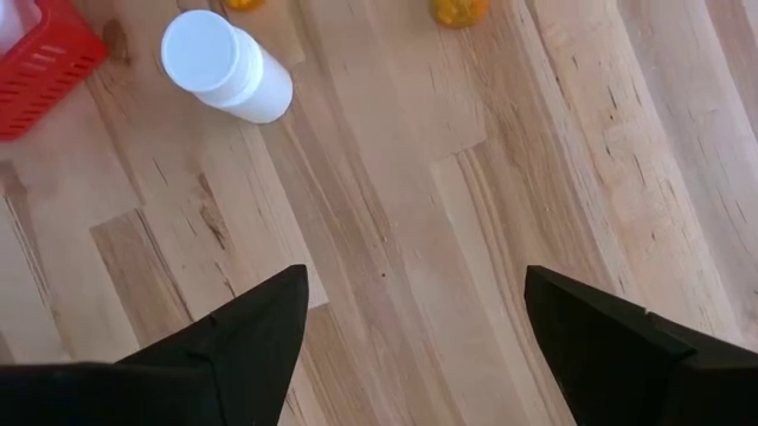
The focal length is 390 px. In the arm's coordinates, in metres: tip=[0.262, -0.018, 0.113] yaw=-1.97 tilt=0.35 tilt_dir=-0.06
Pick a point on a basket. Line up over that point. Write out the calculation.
Basket: at (59, 52)
Where the gripper would land: (427, 239)
Gap right in the picture: about -0.203 m
Gap up in the picture: about 0.104 m
Picture right, in the arm's axes = (cos(yaw), sin(yaw)) = (cos(-1.97), sin(-1.97)) = (-0.389, -0.921)
Picture up, in the arm's axes = (-sin(yaw), cos(yaw)) = (0.921, -0.389)
Move = gap right * picture right + gap up * picture up = -0.203 * (-0.389, -0.921) + 0.104 * (0.921, -0.389) = (0.175, 0.147) m
New position = tip + move = (0.262, -0.018) + (0.175, 0.147) = (0.437, 0.129) m
Length of the move = sqrt(0.175^2 + 0.147^2) = 0.229 m
Lined up before moving (within 0.02 m)? 0.229 >= 0.02, so no
